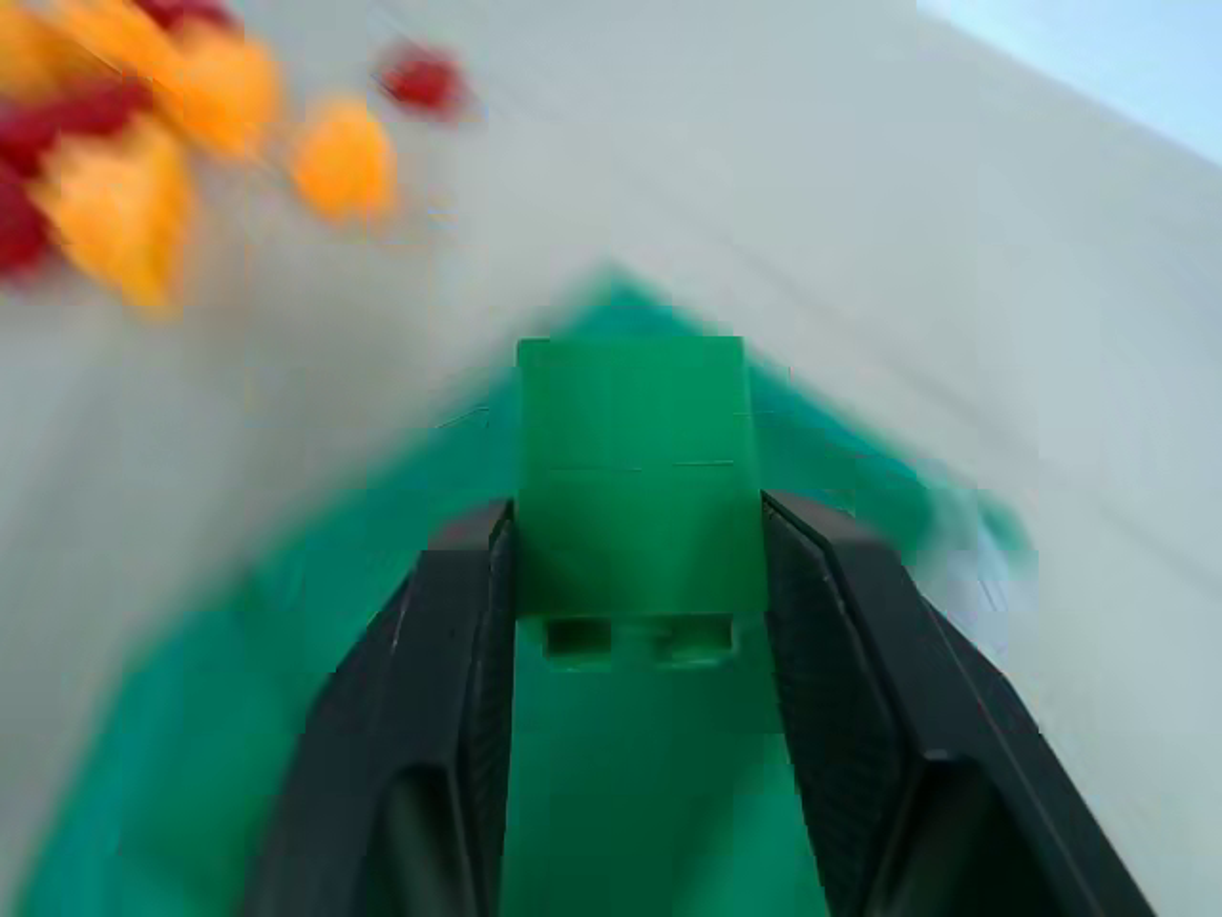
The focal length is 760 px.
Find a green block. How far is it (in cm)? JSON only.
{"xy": [638, 495], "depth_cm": 9.1}
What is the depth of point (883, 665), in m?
0.061
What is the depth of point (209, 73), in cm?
26.6
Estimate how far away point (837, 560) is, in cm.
7.1
